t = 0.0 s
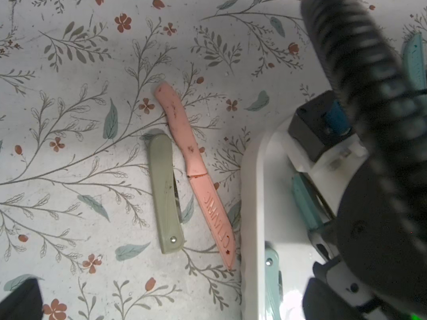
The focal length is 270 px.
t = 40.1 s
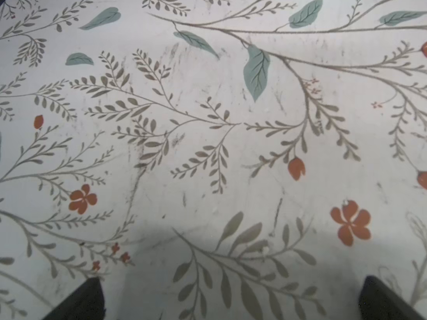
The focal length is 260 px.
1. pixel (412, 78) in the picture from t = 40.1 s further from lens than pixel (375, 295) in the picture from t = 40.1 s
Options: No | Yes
Yes
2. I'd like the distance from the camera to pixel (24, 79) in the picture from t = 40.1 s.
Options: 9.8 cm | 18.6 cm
18.6 cm
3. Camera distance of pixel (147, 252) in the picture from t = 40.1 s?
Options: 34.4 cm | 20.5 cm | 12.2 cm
12.2 cm
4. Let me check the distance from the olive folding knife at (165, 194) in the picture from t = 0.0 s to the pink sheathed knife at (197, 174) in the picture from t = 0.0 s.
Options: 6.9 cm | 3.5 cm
3.5 cm
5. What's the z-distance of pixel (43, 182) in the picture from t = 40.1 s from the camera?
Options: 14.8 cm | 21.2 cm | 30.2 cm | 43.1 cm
14.8 cm
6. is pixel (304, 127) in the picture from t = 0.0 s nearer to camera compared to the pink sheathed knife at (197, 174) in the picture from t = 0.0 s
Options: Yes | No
Yes
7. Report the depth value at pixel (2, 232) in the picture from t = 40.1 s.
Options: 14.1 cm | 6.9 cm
14.1 cm
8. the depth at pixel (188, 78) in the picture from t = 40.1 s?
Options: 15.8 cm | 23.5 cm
15.8 cm
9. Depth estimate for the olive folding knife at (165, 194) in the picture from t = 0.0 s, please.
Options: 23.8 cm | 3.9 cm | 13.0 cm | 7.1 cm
23.8 cm
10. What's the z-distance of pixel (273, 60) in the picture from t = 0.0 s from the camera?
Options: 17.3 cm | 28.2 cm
28.2 cm
